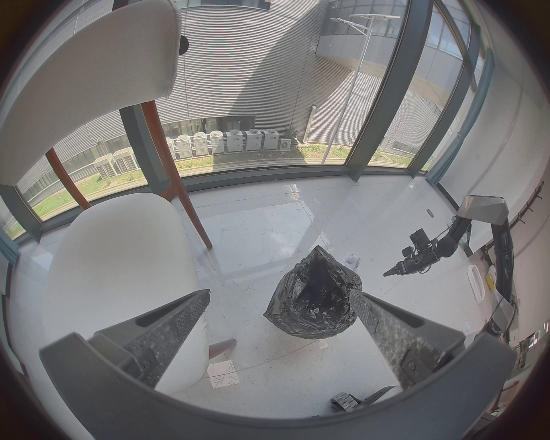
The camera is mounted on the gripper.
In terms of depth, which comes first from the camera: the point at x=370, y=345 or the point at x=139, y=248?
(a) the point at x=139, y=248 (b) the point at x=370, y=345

(a)

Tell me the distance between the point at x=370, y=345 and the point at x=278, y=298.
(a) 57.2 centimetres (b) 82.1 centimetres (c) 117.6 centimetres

(a)

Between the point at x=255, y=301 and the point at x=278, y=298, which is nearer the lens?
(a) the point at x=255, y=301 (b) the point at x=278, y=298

(b)

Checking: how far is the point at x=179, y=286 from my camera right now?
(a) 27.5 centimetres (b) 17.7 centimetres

(b)

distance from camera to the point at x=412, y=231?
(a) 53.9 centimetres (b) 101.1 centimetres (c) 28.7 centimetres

(b)

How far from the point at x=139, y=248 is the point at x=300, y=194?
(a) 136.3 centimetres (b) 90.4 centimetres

(b)

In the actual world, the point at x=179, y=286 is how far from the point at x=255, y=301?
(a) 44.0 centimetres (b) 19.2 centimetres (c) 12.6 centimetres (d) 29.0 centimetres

(a)

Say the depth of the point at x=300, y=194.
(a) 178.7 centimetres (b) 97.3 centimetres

(b)

